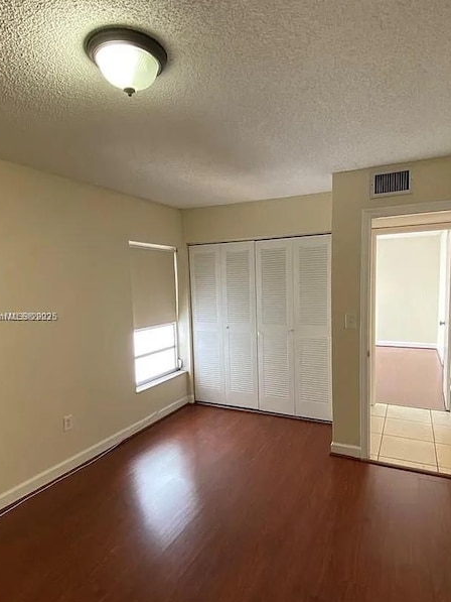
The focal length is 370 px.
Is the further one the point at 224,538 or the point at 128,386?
the point at 128,386

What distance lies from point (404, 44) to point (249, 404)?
3713 millimetres

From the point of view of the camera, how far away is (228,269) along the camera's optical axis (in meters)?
4.40

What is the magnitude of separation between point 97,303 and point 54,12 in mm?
2435

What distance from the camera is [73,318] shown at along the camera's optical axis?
3223 mm

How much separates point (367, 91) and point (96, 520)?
9.75 ft

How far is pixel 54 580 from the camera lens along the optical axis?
1.98 meters

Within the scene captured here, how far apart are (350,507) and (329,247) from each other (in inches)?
94.8

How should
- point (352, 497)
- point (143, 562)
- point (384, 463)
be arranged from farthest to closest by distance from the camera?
point (384, 463), point (352, 497), point (143, 562)

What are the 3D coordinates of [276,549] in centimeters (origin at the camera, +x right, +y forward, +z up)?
(30, 211, -145)

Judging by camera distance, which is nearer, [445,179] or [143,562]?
[143,562]

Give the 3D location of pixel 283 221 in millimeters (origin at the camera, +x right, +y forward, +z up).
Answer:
(631, 4029, 840)

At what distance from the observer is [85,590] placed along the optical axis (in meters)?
1.90

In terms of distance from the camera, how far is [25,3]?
4.11 ft

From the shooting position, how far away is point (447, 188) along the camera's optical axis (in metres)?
2.72

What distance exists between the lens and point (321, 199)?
384 cm

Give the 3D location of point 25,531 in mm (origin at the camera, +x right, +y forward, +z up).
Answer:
(-1272, 2389, -1482)

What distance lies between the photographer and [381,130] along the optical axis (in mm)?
2243

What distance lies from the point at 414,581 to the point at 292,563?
0.63 metres

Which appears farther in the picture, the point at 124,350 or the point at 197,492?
the point at 124,350

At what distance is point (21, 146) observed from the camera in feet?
8.17

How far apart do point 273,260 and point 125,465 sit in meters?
2.49

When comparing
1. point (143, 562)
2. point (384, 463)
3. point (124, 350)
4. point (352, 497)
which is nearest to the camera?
point (143, 562)
